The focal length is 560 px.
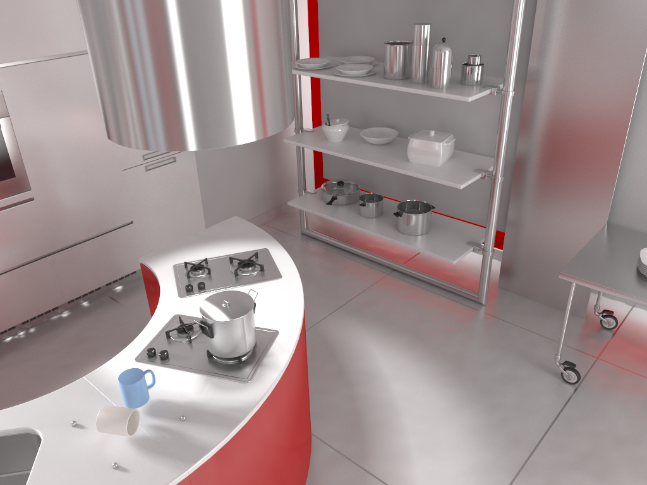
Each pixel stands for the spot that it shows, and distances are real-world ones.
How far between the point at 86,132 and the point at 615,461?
348 centimetres

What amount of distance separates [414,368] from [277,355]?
4.72 ft

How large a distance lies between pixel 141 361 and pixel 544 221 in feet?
8.61

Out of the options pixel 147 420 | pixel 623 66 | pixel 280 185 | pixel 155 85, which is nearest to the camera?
pixel 155 85

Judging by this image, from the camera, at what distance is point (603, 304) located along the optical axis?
375 cm

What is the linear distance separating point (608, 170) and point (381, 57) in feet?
5.63

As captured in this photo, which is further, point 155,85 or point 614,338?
point 614,338

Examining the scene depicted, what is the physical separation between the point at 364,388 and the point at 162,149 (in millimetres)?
1936

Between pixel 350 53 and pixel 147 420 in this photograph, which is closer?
pixel 147 420

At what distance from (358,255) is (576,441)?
212 cm

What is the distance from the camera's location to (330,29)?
165 inches

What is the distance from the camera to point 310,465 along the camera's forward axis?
266 cm

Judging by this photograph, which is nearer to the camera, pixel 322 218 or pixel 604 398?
pixel 604 398

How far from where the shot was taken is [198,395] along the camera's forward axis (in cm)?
185

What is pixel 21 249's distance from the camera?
346cm

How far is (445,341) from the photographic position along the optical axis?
136 inches

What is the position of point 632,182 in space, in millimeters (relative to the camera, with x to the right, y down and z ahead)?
(1750, -341, 3170)

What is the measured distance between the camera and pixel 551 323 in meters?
3.59

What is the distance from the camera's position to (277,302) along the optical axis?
2.33 meters

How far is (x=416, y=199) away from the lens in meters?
4.25

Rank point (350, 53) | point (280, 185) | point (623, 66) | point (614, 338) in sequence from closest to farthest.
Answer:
1. point (623, 66)
2. point (614, 338)
3. point (350, 53)
4. point (280, 185)

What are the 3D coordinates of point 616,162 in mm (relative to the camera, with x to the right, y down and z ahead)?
(1635, -445, 3121)

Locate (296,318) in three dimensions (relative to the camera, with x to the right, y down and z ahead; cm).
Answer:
(-11, 30, 222)
